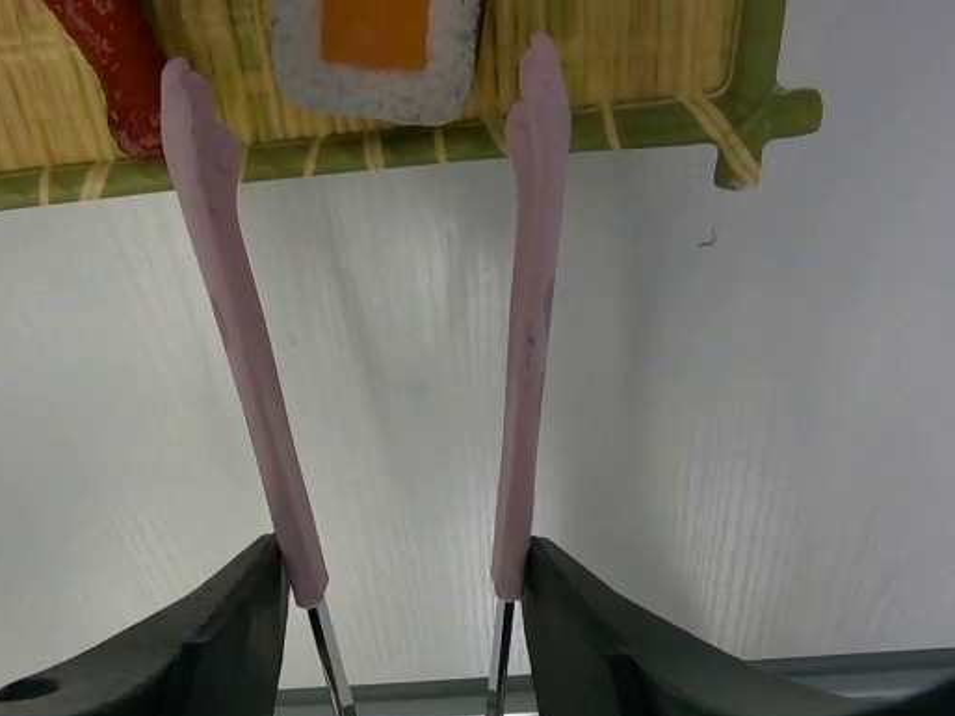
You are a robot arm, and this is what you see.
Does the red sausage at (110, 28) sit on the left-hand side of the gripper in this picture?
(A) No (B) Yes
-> B
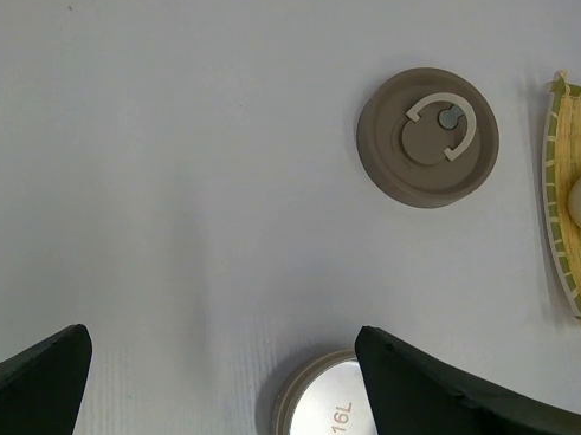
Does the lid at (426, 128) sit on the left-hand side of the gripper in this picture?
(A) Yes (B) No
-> B
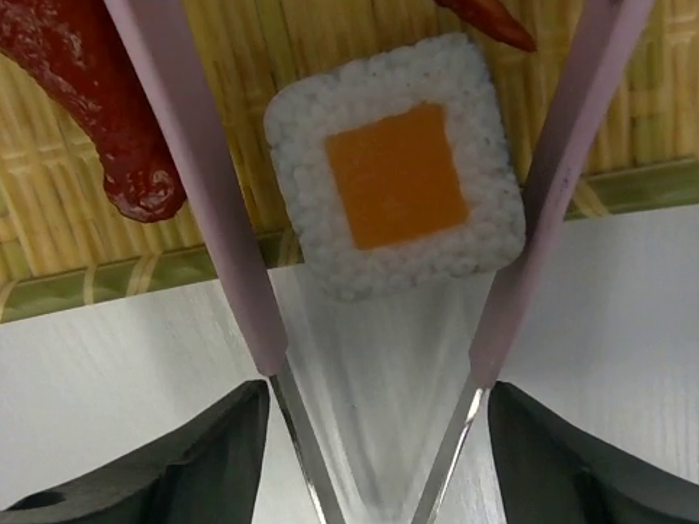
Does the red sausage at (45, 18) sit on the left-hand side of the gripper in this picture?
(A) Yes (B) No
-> A
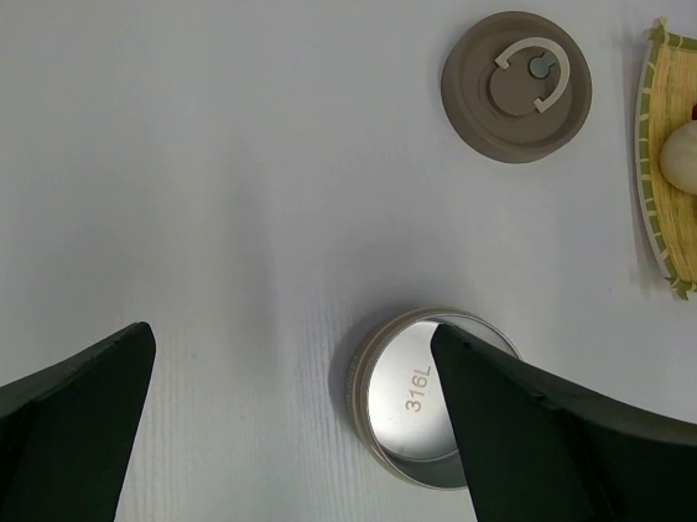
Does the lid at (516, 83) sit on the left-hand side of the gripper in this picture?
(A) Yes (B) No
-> B
